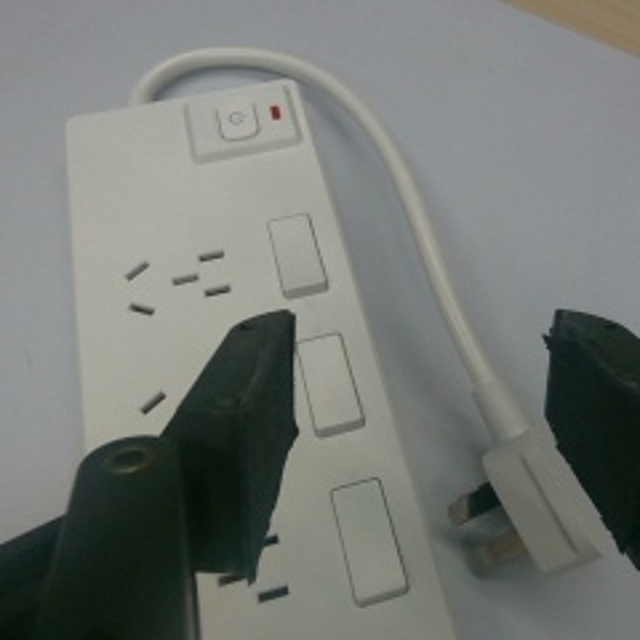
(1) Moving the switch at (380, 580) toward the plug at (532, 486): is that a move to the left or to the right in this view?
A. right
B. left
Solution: A.
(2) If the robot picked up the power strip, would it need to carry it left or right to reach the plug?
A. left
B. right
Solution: B.
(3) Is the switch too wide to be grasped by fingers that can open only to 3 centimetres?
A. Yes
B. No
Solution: B.
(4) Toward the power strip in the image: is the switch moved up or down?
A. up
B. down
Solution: A.
